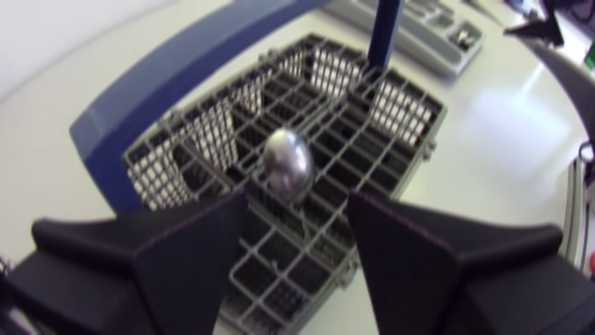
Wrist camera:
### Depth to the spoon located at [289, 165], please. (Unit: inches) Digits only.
5.0

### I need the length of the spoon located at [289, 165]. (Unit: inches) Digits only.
1.6

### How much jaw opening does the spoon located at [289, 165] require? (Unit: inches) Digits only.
0.9

